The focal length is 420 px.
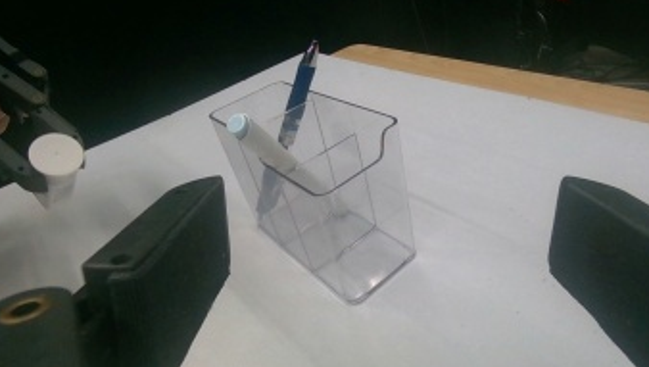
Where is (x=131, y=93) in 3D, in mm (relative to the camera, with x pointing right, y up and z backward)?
(-466, 220, -1030)

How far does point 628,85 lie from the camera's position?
1.595 metres

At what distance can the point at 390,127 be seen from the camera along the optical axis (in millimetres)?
218

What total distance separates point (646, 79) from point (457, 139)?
5.684 feet

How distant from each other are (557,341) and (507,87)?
1.145ft

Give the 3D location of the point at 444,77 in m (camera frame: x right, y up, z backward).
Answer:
(0.160, 0.141, -0.544)

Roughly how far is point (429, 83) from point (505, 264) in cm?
29.3

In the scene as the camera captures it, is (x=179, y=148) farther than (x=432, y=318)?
Yes

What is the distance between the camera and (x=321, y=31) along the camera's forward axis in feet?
4.326

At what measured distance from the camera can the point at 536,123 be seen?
0.371 m

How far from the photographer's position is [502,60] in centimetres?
151.8

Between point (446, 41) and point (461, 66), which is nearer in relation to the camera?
point (461, 66)

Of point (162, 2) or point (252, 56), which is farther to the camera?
point (252, 56)

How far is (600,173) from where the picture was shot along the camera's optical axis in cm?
30.0

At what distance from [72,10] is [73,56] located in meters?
0.096

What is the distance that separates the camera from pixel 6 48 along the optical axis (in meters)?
0.285

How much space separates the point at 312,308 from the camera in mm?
264
